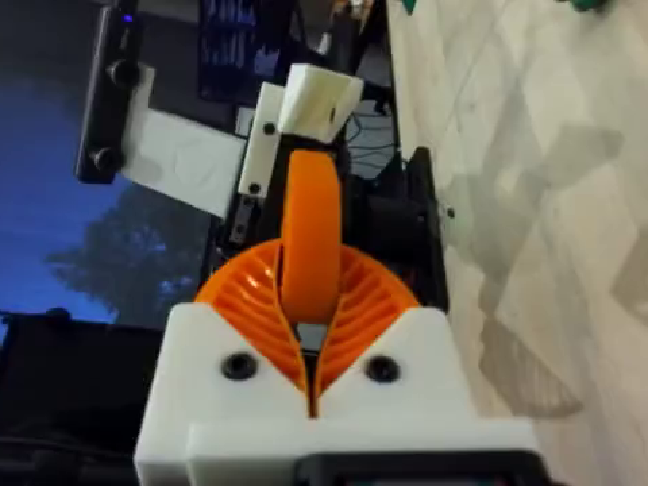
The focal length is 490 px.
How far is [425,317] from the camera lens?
0.513 ft

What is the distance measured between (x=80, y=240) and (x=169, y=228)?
431 mm

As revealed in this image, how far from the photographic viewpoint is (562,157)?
0.324 meters

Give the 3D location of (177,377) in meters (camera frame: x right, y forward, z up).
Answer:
(-0.040, 0.134, -0.037)

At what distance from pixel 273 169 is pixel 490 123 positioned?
0.208 metres

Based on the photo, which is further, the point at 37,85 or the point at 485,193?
the point at 37,85

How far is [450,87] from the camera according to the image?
51.6 centimetres

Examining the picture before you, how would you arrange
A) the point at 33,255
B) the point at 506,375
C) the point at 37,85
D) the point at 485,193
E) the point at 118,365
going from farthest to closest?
the point at 37,85, the point at 33,255, the point at 118,365, the point at 485,193, the point at 506,375

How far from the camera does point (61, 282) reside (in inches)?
88.95

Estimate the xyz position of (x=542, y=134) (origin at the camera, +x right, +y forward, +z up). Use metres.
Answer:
(0.150, 0.349, 0.075)

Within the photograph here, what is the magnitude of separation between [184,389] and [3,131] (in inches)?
117.53

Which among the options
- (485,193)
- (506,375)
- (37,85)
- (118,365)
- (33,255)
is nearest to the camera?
(506,375)

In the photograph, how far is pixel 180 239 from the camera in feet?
8.321

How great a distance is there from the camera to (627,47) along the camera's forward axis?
0.931 ft

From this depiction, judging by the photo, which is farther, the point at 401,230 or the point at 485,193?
the point at 401,230

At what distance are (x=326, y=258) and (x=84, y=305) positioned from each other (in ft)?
7.787

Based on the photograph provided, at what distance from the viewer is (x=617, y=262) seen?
267 millimetres

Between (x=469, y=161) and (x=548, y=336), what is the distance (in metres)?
0.188

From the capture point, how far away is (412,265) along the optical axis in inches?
19.57

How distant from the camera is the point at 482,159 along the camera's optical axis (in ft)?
1.393

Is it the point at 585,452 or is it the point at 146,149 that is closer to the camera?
the point at 585,452

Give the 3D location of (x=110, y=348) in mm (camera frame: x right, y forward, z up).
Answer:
(-817, 1851, -405)

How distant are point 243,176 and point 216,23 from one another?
6.473 feet
